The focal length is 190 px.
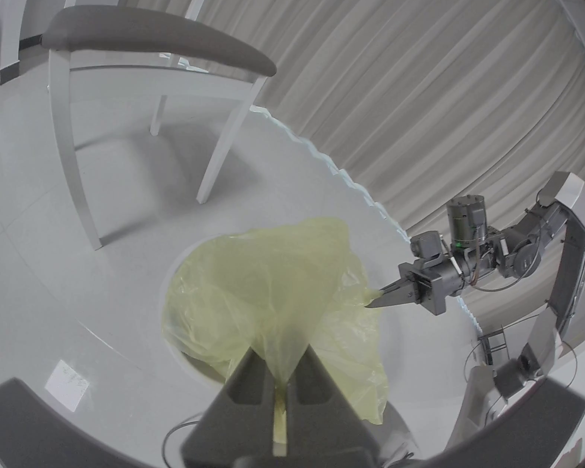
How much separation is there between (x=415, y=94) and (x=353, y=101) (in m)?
0.41

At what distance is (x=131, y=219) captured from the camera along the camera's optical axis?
1.317ft

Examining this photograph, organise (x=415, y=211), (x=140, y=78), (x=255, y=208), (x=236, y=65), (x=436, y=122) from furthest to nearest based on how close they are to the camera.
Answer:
1. (x=415, y=211)
2. (x=436, y=122)
3. (x=255, y=208)
4. (x=236, y=65)
5. (x=140, y=78)

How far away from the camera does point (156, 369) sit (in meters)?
0.29

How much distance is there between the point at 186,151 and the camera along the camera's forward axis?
2.080 feet

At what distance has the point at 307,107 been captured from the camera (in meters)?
1.17

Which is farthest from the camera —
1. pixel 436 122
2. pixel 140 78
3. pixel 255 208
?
pixel 436 122

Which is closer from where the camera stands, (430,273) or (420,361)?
(430,273)

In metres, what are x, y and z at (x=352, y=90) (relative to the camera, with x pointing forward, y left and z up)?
(1.048, -0.412, 0.929)

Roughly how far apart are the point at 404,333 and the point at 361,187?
1070 millimetres

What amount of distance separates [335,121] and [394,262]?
102.9cm

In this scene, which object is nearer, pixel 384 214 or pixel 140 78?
pixel 140 78

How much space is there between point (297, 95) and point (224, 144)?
1.04m

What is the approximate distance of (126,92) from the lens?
0.15 m

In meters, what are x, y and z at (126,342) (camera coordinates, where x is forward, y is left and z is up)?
(0.277, 0.332, -0.227)

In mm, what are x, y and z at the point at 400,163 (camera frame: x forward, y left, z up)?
(1254, -794, 502)

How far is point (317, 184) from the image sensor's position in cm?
110.1

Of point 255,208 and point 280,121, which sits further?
point 280,121

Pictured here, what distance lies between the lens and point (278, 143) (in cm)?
111.4

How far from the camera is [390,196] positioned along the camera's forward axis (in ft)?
4.76

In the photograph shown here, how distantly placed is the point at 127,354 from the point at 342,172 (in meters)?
1.53

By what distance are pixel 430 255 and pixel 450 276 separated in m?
0.04

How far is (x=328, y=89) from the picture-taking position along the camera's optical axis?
1.06 meters
